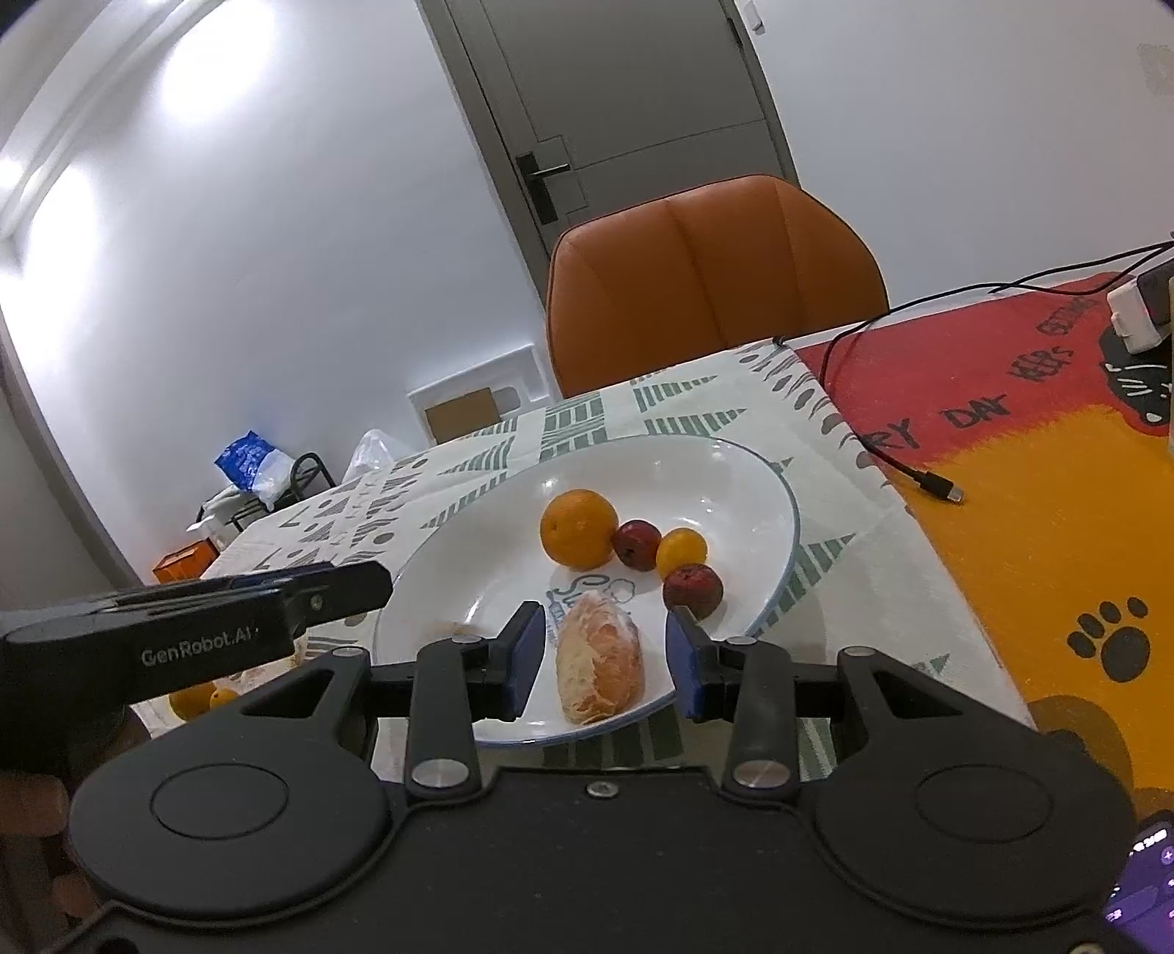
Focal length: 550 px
Operator: To pick up the small orange at <577, 528>, how wide is it across in mm?
Robot: 38
Operator: the depth at the small orange at <577, 528> in mm?
Robot: 276
Operator: What's the depth of the white plate at <470, 574> in this frame in mm?
Robot: 306
